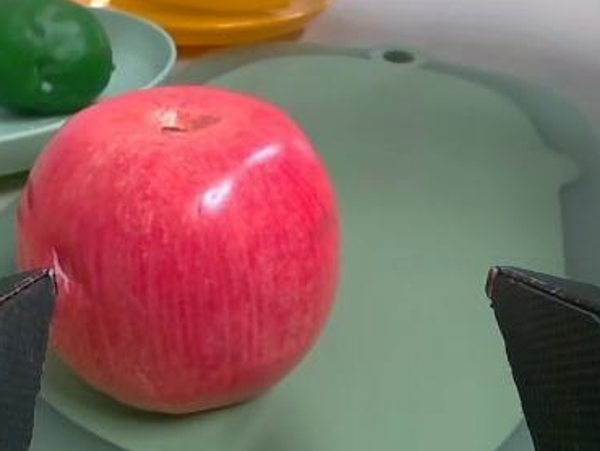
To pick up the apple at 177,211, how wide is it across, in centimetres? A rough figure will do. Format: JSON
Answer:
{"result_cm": 7}
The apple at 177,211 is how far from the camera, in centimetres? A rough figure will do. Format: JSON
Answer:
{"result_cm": 12}
